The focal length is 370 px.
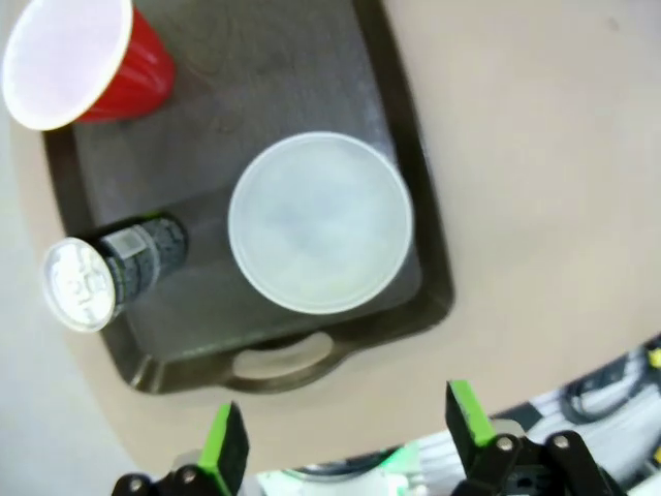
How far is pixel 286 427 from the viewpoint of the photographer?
318 millimetres

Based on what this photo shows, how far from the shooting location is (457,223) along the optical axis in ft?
0.99

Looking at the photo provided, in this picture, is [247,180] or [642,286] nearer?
[247,180]

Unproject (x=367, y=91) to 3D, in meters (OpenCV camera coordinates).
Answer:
(0.034, -0.126, 0.266)

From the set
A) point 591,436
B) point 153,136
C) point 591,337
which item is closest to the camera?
point 153,136

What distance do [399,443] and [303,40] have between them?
0.38m

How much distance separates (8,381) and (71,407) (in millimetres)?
94

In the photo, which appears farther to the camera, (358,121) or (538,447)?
(358,121)

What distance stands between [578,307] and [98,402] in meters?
0.51

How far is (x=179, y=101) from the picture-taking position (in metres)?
0.25

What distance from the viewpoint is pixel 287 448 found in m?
0.32

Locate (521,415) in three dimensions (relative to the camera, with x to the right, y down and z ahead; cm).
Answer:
(29.7, 23.9, 47.2)

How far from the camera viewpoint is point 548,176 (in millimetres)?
307

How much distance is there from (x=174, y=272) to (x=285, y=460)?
0.21 metres

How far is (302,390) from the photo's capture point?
31.2 cm

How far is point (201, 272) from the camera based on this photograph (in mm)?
283

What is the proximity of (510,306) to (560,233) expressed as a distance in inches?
3.57

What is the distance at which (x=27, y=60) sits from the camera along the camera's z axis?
13.8cm

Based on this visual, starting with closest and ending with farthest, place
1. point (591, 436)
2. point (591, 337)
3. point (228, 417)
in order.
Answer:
point (228, 417) → point (591, 337) → point (591, 436)

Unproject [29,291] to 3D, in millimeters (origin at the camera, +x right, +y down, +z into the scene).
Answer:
(-274, 34, 273)

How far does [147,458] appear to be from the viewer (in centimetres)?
31.1

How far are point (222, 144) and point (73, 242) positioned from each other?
0.14m
